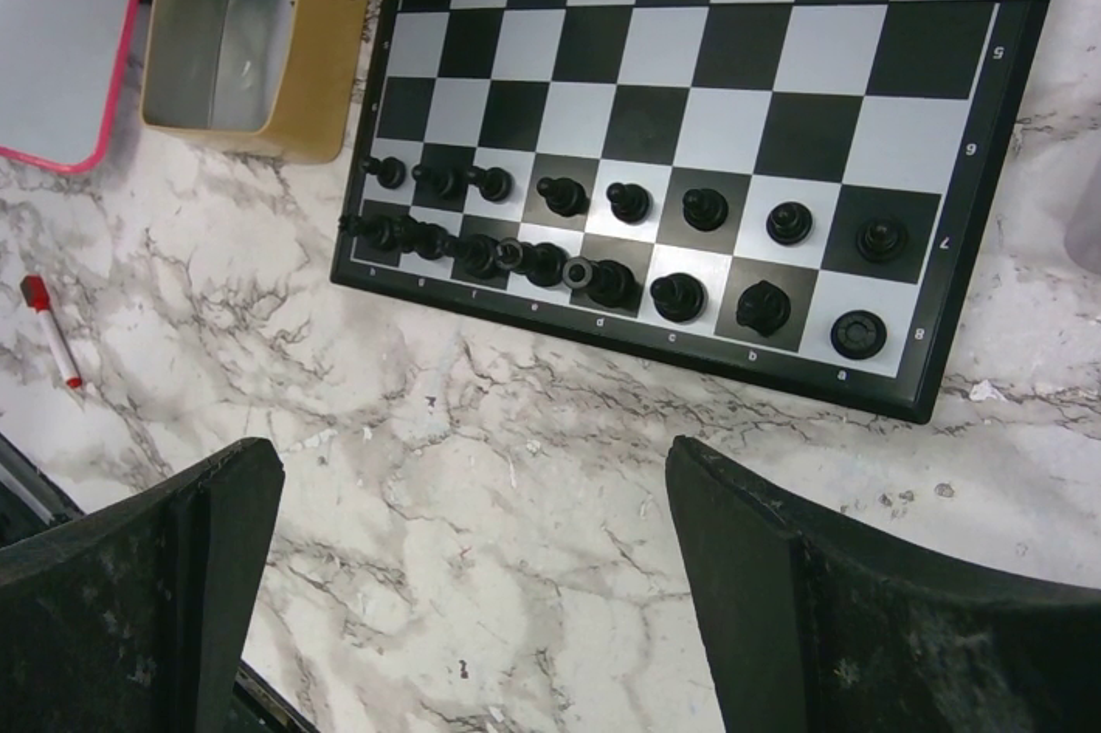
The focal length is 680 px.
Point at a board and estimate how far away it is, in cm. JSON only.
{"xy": [816, 98], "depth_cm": 24.6}
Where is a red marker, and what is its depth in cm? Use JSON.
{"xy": [31, 287], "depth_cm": 52.6}
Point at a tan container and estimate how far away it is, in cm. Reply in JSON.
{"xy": [250, 62], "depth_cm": 41.5}
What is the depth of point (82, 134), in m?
0.46
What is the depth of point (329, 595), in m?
0.39
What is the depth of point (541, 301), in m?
0.30
